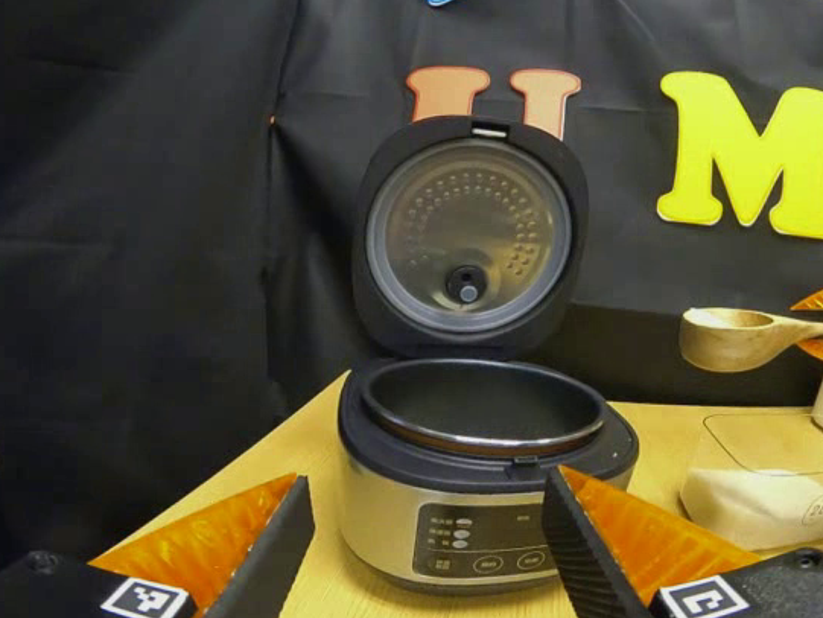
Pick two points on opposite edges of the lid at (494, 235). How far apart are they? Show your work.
Physical size ≈ 20.0 cm
Endpoints: (359, 235), (581, 235)
Apparent size = 581 − 359 = 222 px
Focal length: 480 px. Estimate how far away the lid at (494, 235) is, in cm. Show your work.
Distance from the camera = focal length × physical size ÷ apparent size = 480 × 20.0 ÷ 222 = 43.2 cm
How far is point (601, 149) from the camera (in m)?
0.708
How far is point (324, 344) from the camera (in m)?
0.864
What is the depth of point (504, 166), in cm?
40.2
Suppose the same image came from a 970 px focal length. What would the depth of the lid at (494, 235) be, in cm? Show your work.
Distance from the camera = focal length × physical size ÷ apparent size = 970 × 20.0 ÷ 222 = 87.4 cm
